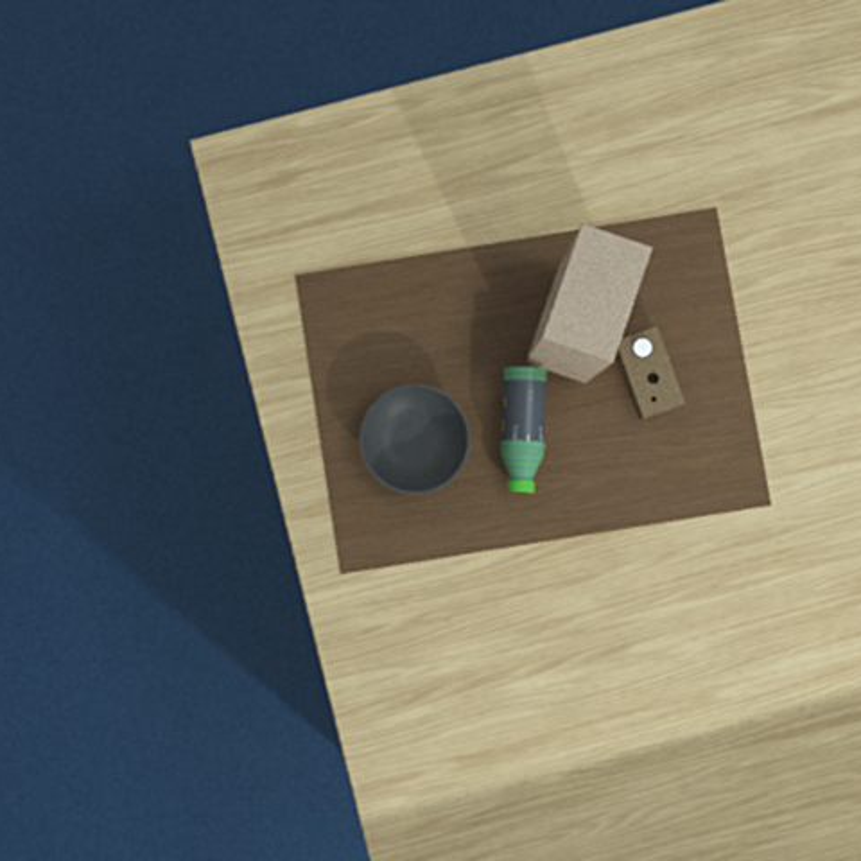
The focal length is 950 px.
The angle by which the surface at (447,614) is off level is 0°.
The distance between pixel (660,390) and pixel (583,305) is 216mm.
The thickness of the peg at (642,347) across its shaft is 20mm.
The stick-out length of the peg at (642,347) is 6mm.
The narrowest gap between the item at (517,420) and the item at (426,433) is 39mm.
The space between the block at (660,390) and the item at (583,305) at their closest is 16mm.
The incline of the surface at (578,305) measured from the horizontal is 0°.
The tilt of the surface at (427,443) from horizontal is 0°.
